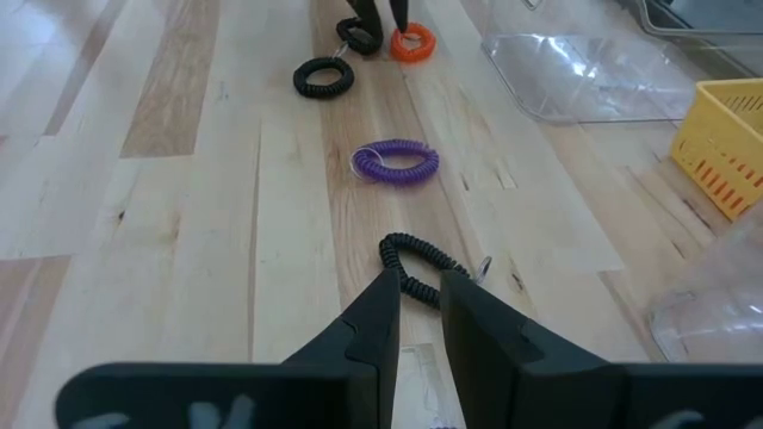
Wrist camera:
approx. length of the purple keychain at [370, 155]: 58mm
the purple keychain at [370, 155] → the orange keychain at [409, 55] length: 137mm
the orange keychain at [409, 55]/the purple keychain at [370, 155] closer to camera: the purple keychain
